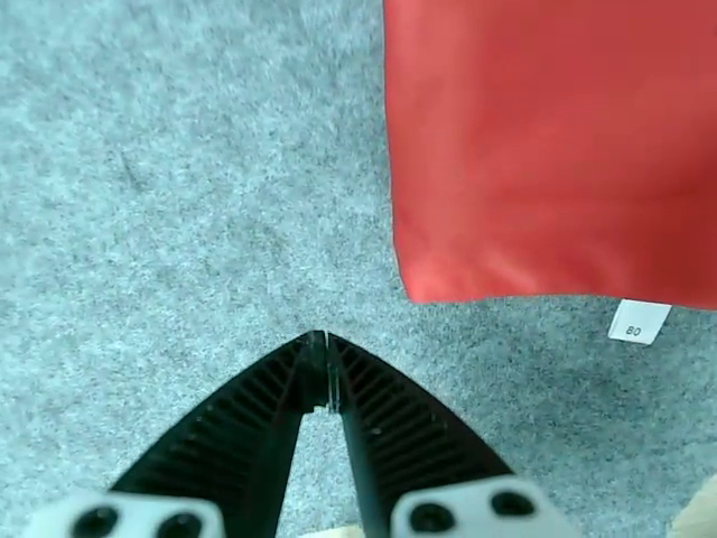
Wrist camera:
How far is point (x=605, y=393) from me, looking through this camera?
A. 0.914 m
B. 0.200 m
C. 0.428 m

B

Looking at this photo, what's the depth of the tag at (x=639, y=322)?
A. 0.670 m
B. 0.102 m
C. 0.358 m
D. 0.191 m

D

Camera-to-point (x=187, y=168) range?
A. 0.039 m
B. 0.084 m
C. 0.182 m

C

Could you estimate how far point (x=530, y=158) is from the camera?
A. 0.290 m
B. 0.163 m

B

When you look at this picture and think about how far things are from the camera, which would you say is nearer, point (x=630, y=433) or point (x=705, y=18)?
A. point (x=630, y=433)
B. point (x=705, y=18)

B

